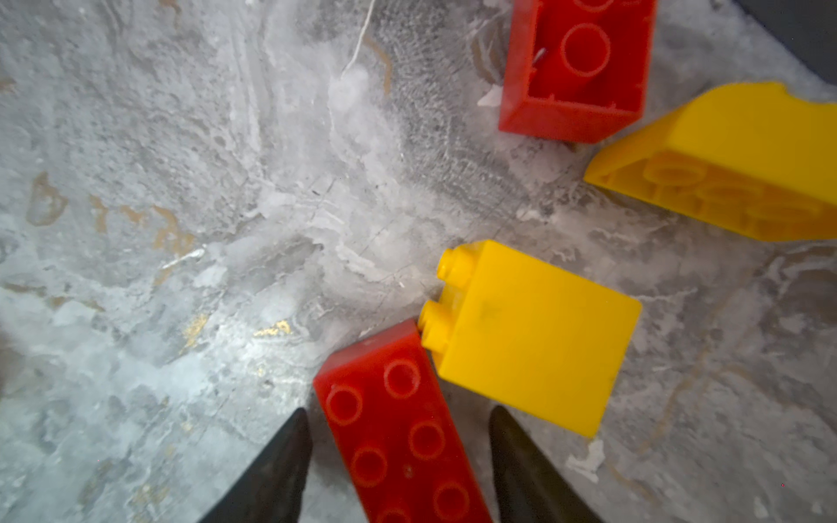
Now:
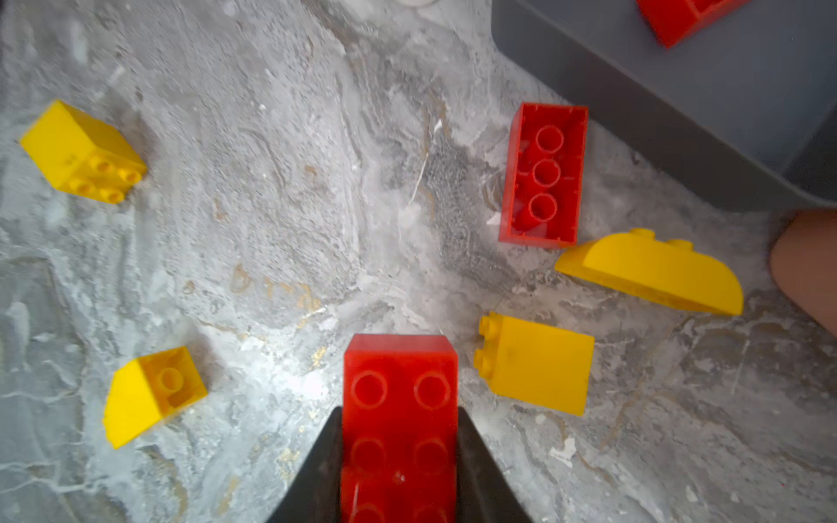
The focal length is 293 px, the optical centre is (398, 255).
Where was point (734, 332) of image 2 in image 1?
[835, 275]
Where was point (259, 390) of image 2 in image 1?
[91, 391]
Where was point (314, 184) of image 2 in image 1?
[177, 30]
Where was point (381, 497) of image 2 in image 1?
moved
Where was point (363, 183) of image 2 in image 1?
[266, 29]
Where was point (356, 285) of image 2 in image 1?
[257, 210]
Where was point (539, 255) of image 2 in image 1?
[561, 157]
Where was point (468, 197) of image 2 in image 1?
[449, 58]
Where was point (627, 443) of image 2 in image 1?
[677, 442]
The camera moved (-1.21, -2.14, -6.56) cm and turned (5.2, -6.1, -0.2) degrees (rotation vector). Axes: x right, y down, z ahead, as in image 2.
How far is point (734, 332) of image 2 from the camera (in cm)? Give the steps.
Match in image 1: (835, 275)
Lens distortion: small
Without the rotation = (835, 275) rotated by (-5.2, 6.1, 0.2) degrees = (962, 311)
Disparity in x = 962 - 734 = 228 px
Pixels from centre = 962 - 398 = 564 px
Depth = (focal length * move right - pixels from centre * move ahead) / disparity = (293 * (-1.21) - 564 * (-6.56)) / 228 = (-354.53 - (-3699.84)) / 228 = 3345.31 / 228 = 14.7 cm
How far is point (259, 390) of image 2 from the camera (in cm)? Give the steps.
Match in image 1: (91, 391)
Lens distortion: small, but non-square pixels can throw off triangulation
Estimated depth ~ 17.0 cm
